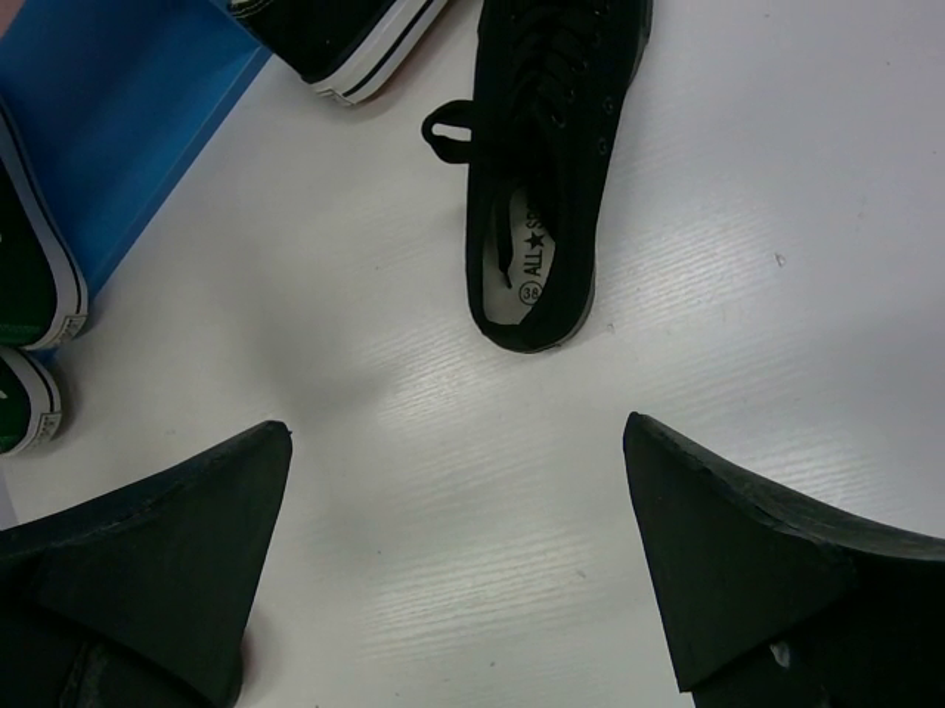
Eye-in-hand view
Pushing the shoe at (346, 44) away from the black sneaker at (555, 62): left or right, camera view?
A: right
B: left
B: left
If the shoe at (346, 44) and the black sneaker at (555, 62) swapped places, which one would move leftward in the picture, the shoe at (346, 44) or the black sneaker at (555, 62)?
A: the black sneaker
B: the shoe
A: the black sneaker
